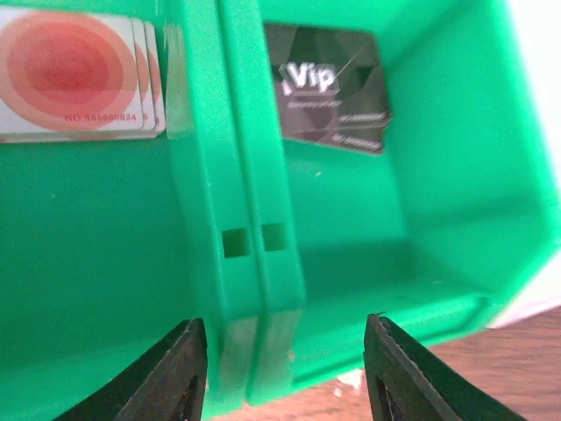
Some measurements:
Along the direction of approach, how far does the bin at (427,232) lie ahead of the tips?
86mm
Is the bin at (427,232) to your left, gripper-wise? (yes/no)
No
